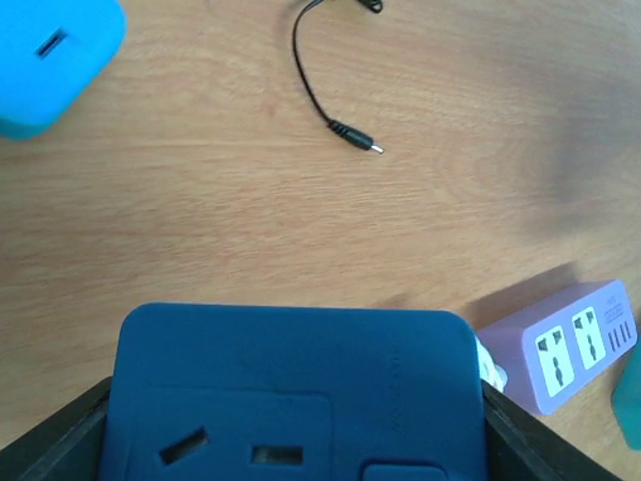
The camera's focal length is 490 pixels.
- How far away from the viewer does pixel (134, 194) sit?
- 0.181 meters.
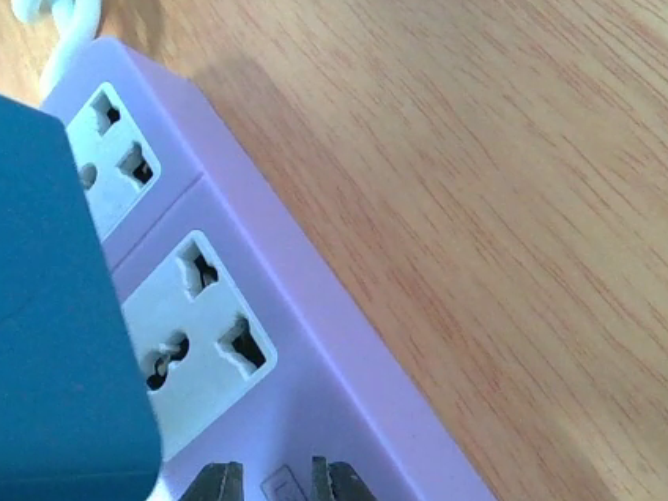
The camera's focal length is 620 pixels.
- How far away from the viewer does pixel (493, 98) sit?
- 0.132 meters.
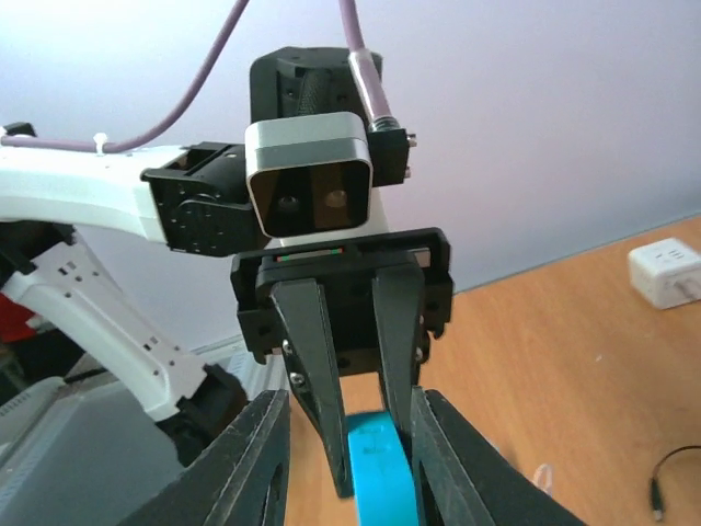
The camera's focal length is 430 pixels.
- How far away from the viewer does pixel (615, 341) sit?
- 0.488 meters.
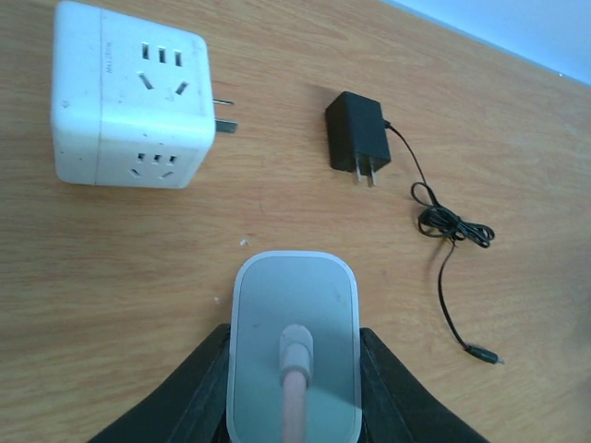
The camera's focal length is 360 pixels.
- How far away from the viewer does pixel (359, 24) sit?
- 0.331 meters.
